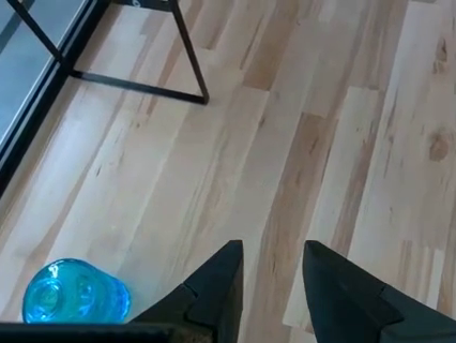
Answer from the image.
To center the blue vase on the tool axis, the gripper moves 151 mm left and 116 mm down.
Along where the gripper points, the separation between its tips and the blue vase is 140 mm.
